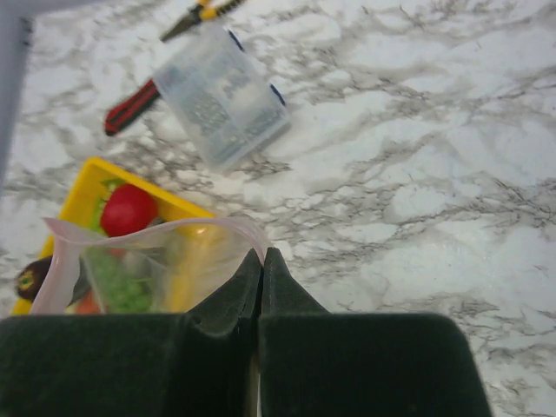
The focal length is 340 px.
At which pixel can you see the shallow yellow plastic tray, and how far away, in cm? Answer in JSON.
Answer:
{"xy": [76, 189], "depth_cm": 50.4}

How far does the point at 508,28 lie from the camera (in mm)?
441

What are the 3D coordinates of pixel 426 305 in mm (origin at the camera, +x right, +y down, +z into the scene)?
(179, 116, 413)

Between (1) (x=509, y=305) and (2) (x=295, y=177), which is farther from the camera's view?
(2) (x=295, y=177)

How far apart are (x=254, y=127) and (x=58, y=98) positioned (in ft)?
1.37

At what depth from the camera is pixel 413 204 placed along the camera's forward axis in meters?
0.44

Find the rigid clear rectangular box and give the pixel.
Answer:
(224,96)

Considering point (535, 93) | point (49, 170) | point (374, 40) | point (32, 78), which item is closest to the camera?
point (535, 93)

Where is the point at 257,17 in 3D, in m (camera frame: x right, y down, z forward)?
(-0.037, -0.310, 0.544)

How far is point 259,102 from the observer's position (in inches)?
19.19

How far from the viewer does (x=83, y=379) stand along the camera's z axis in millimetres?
30

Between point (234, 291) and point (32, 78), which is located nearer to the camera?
point (234, 291)

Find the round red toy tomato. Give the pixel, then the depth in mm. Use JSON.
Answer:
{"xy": [128, 208], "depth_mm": 463}

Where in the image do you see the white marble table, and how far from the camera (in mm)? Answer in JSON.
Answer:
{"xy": [418, 174], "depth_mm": 441}

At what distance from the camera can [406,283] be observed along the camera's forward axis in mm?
424

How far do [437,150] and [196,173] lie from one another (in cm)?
34.4

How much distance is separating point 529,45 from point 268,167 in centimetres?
37.4

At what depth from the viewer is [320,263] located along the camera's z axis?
0.46 m

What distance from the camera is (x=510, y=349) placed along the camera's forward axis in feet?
1.26

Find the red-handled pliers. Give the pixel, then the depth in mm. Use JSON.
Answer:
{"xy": [131, 109], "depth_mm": 559}

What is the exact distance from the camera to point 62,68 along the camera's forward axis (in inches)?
25.16

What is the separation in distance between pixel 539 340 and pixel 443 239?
0.15 m
